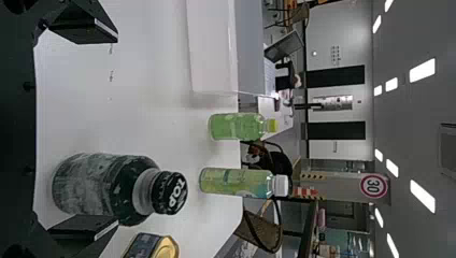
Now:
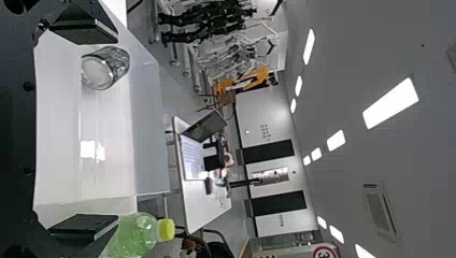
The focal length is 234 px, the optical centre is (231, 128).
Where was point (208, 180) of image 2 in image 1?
[277, 98]
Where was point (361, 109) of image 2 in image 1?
out of view
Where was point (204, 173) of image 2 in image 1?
[275, 92]
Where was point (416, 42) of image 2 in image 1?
out of view
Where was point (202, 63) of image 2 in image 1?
out of view
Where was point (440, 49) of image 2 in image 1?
out of view
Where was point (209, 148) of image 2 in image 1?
[281, 69]
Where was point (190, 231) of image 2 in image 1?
[261, 139]
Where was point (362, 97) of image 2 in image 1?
out of view
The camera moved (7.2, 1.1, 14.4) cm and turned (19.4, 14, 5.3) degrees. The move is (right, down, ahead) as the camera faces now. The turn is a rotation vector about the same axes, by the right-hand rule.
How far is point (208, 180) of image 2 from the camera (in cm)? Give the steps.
In image 1: (277, 98)
Lens distortion: small
Without the rotation = (277, 98) rotated by (-19.4, -14, -5.3) degrees = (220, 177)
Parallax in x = 220 - 208 = 12 px
Pixels from centre = 220 - 231 = -11 px
Depth = (focal length × move right - pixels from centre × move ahead) / parallax = (234 × 7.2 - (-11) × 14.4) / 12 = (1684.8 - (-158.4)) / 12 = 1843.2 / 12 = 153.6 cm
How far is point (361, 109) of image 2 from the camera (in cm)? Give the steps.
In image 1: out of view, so can't triangulate
Depth by eye ≈ 356.9 cm
